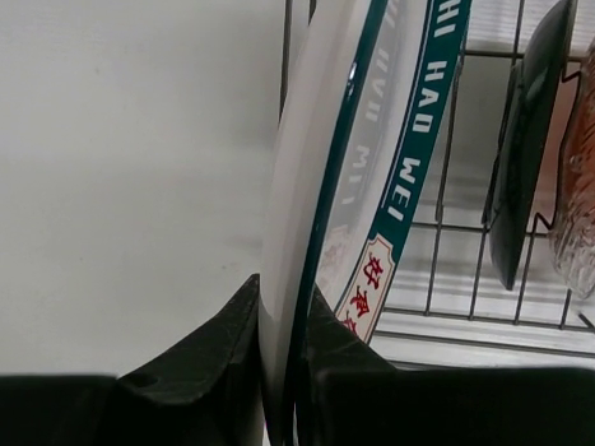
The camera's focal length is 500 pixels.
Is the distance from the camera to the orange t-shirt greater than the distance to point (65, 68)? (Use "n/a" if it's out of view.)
n/a

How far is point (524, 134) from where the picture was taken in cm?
Approx. 20.9 cm.

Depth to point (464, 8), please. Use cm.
Approx. 20.8 cm.

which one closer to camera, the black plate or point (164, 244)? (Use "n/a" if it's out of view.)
The black plate.

